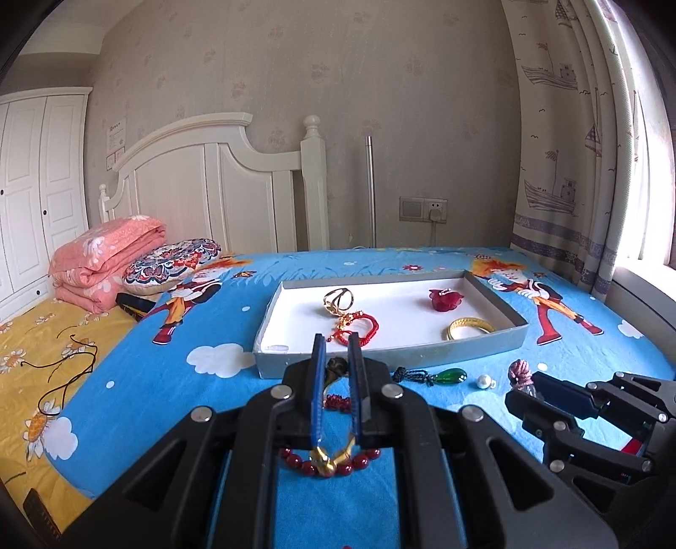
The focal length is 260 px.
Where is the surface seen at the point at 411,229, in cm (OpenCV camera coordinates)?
(27.0, -17.5, 90.9)

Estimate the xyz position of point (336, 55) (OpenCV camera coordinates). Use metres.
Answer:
(-0.002, -0.836, 0.717)

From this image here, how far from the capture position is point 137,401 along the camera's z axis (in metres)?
0.183

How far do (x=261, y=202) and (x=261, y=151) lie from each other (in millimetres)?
211

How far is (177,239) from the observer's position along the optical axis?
42.50 inches

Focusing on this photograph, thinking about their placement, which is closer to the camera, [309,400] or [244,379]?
[309,400]

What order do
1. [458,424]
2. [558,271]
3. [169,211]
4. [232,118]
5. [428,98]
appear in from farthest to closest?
[169,211] → [232,118] → [428,98] → [558,271] → [458,424]

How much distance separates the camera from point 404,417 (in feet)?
0.197

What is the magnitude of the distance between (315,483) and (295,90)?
3.576 ft

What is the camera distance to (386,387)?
0.073 m

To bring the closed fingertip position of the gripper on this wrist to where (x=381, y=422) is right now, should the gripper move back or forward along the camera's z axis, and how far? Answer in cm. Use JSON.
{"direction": "back", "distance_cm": 6.7}

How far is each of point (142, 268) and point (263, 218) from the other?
493 millimetres

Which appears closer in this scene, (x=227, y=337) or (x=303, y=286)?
(x=227, y=337)

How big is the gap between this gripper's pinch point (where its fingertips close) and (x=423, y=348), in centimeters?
12.4

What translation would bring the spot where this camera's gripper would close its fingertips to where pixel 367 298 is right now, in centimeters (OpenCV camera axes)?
(4.4, -0.6, 23.7)

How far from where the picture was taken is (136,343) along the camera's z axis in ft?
0.902

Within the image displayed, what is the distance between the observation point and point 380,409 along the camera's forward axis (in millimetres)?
68

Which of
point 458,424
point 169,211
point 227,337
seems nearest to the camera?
point 458,424

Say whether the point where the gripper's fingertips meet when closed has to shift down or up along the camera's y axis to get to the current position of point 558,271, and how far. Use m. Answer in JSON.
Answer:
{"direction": "up", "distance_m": 0.053}

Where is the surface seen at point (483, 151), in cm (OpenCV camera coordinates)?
(52.6, -45.4, 74.7)

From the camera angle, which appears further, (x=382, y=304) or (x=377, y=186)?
(x=377, y=186)

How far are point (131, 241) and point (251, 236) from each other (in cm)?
56.1

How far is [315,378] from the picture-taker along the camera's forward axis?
79mm

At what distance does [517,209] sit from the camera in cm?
60.8

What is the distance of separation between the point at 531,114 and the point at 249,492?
2.848ft

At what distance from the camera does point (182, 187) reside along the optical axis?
982mm

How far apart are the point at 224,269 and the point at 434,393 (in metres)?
0.462
